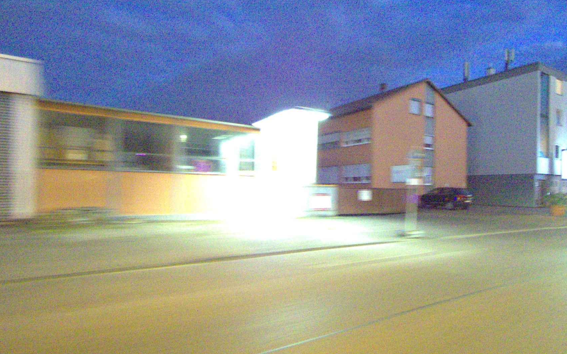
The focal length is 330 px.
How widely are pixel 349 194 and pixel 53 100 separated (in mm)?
14676

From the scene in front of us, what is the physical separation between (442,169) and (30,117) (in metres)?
30.0

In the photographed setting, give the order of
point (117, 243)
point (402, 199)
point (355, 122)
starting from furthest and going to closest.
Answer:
1. point (355, 122)
2. point (402, 199)
3. point (117, 243)

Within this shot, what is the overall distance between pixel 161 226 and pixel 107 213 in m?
2.19

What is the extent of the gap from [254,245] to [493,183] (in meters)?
34.0

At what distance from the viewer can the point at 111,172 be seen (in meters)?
13.0

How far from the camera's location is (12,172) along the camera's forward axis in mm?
11413

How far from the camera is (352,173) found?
92.3 feet

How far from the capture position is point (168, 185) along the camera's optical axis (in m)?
14.1

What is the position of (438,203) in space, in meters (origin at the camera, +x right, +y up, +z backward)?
(12.01, -2.01, -25.46)

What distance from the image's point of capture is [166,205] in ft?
45.9

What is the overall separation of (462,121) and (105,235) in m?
32.3

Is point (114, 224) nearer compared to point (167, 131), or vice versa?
point (114, 224)

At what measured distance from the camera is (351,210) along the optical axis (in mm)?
19346

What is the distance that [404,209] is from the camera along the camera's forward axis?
21539 mm

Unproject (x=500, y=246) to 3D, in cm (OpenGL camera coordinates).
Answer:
(617, -191, -934)

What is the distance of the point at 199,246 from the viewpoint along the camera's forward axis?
8788mm

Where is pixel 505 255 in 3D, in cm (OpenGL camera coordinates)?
(542, -185, -797)

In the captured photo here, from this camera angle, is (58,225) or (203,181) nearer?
(58,225)

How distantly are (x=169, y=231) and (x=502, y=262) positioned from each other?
958 cm

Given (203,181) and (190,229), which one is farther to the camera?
(203,181)

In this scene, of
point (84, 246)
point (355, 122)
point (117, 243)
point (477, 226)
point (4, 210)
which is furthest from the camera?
point (355, 122)

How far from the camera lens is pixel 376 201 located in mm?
20176
